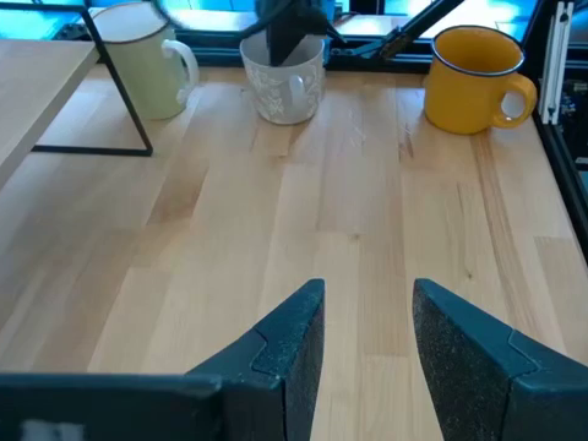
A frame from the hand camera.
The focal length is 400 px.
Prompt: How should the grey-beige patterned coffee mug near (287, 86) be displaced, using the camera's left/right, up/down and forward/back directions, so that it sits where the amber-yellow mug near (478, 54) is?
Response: Right by 246 millimeters / up by 51 millimeters / forward by 26 millimeters

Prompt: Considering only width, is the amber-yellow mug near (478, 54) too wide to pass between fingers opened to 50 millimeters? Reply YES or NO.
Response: YES

